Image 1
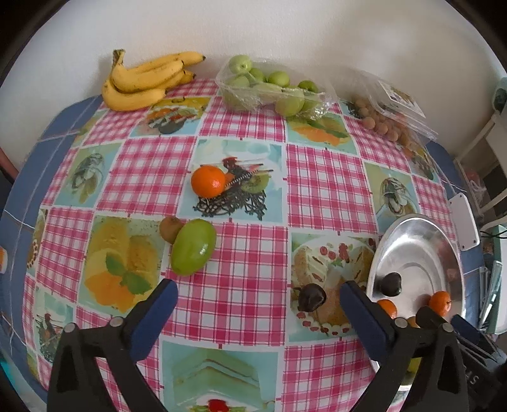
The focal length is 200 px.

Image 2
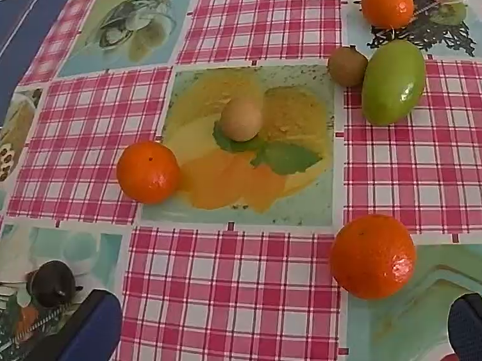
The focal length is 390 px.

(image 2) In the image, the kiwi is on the right.
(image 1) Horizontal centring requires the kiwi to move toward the right.
